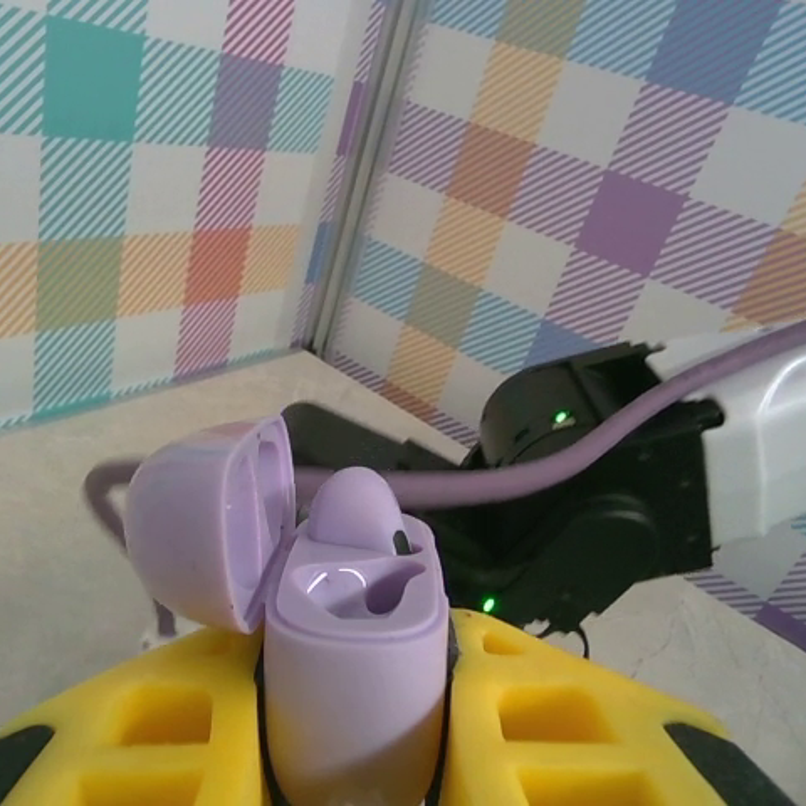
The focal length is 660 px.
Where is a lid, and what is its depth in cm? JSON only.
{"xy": [202, 524], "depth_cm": 6.6}
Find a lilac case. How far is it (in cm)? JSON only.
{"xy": [348, 719], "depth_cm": 6.3}
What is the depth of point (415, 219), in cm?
85.4
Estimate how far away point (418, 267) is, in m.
0.868
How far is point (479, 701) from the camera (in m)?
0.065
